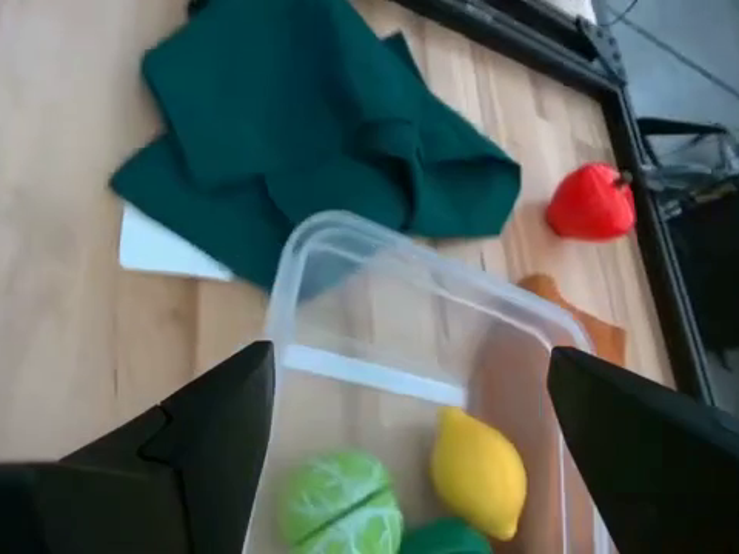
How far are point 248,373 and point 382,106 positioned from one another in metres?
0.20

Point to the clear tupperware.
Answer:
(411, 383)

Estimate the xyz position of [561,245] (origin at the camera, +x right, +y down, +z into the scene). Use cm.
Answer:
(14.8, -2.4, 39.2)

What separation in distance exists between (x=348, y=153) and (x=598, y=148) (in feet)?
1.01

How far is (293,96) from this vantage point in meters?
0.27

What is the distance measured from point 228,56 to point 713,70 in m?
4.15

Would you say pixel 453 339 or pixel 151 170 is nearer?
pixel 151 170

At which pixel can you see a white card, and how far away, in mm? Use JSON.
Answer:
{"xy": [174, 245], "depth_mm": 226}

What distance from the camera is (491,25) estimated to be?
0.41 metres

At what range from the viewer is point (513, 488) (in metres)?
0.23

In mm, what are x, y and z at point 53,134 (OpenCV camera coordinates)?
(-137, -62, 215)

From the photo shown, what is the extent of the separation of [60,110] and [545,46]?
0.40 meters

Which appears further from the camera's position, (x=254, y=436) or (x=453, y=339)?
(x=453, y=339)

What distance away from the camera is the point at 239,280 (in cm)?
23.9

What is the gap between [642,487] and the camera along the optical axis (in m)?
0.08

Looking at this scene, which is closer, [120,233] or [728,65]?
[120,233]

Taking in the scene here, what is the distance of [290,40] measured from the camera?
0.28 metres

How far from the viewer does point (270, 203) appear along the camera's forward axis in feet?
0.84

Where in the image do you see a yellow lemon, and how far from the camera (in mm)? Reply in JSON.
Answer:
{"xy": [481, 471], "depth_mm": 229}

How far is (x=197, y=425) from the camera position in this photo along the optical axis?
6.8cm
